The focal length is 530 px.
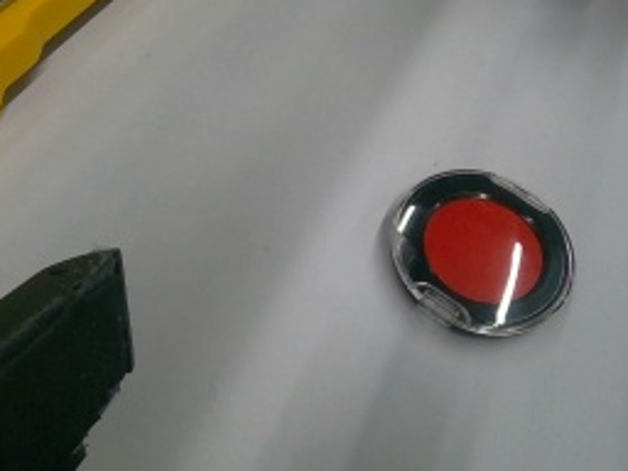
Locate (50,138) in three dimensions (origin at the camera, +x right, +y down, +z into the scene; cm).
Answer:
(-9.7, -3.6, 20.0)

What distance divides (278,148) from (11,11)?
10.8 centimetres

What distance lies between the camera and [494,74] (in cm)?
23.0

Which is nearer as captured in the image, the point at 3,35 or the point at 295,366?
the point at 295,366

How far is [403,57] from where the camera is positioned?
0.233 metres

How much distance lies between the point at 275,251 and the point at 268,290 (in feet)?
0.048

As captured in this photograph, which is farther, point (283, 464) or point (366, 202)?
point (366, 202)

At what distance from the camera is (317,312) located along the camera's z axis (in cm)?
16.9

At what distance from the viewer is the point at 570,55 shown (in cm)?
24.0

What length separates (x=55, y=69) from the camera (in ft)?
0.716

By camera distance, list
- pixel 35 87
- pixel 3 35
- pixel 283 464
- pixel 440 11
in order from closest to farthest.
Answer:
pixel 283 464
pixel 3 35
pixel 35 87
pixel 440 11

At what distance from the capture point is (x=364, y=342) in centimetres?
16.5

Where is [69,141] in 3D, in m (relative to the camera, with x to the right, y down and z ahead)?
(-0.089, -0.035, 0.200)

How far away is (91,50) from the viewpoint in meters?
0.225

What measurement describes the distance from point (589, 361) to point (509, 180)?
0.067m

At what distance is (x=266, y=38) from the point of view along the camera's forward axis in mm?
234

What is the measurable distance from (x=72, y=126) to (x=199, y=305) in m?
0.090
